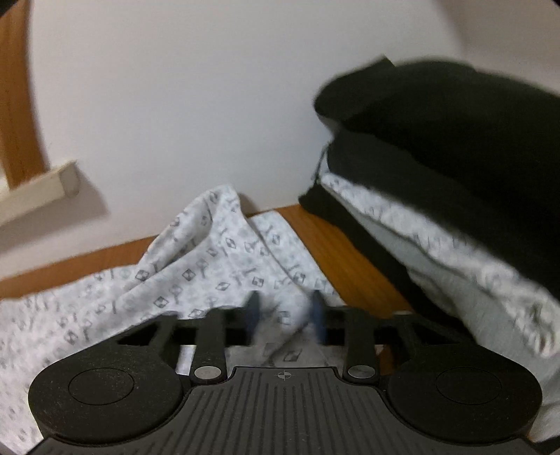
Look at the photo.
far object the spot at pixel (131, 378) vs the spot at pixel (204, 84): spot at pixel (204, 84)
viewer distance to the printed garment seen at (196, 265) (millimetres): 223
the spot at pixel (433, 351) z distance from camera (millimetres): 60
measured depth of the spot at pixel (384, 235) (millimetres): 214
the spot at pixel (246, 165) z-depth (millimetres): 315
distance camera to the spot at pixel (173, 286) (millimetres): 204
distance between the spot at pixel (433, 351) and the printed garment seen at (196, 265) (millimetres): 201
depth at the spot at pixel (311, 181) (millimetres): 356
